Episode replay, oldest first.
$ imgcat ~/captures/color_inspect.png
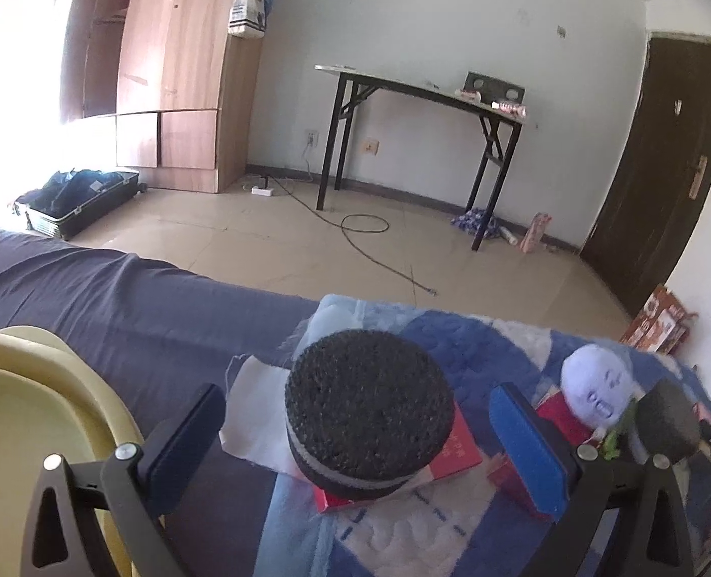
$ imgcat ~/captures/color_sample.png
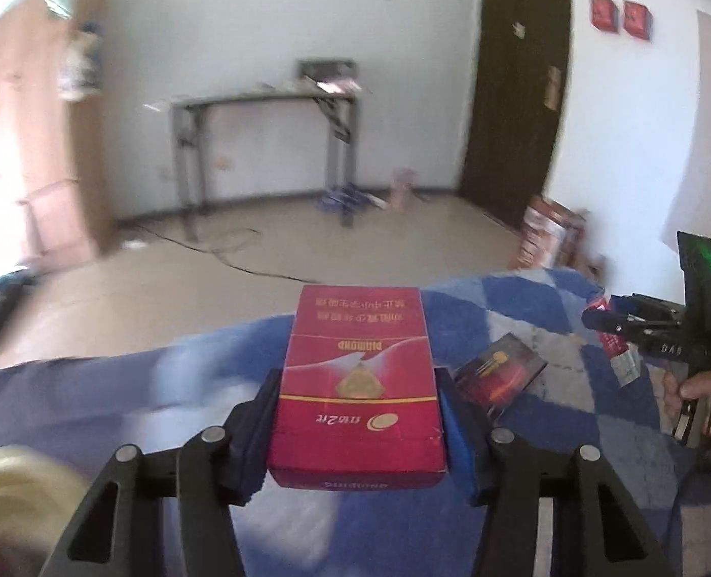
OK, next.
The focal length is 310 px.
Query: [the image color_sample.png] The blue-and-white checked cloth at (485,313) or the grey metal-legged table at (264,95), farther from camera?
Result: the grey metal-legged table
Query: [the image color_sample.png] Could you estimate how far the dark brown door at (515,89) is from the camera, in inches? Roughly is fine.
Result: 61 inches
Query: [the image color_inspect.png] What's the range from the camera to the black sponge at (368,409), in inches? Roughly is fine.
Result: 4 inches
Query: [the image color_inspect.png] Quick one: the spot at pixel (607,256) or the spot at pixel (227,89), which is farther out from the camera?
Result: the spot at pixel (607,256)
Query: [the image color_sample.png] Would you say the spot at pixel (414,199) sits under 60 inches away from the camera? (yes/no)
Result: no
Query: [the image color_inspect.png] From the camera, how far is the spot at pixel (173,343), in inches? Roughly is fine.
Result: 8 inches
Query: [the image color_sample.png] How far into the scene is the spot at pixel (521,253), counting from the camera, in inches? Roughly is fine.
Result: 57 inches
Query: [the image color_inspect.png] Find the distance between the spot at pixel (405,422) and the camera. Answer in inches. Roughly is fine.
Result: 4 inches
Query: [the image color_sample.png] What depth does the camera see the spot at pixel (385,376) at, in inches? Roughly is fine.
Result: 4 inches
